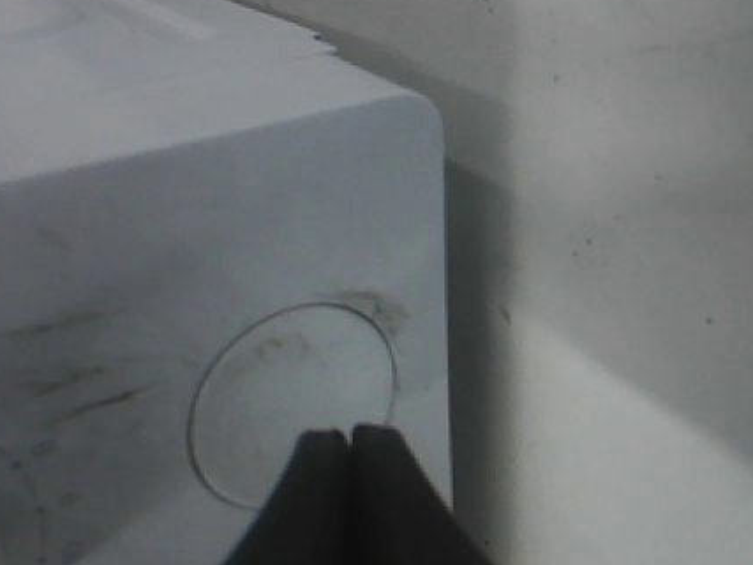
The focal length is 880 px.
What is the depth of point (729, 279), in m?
0.114
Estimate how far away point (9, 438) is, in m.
0.116
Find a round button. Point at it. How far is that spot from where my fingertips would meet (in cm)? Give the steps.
Where the fingertips would meet: at (344, 493), depth ≈ 12.0 cm
Round button: at (311, 368), depth ≈ 13.6 cm
Ahead = object depth - fingertip depth = 13.6 - 12.0 = 1.6 cm
Right of the fingertips ≈ -0.5 cm
Down from the fingertips ≈ -1.5 cm
Straight-line distance = √(ahead² + right² + down²) = √(1.6² + (-0.5)² + (-1.5)²) = 2.2 cm
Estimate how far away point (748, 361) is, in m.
0.114
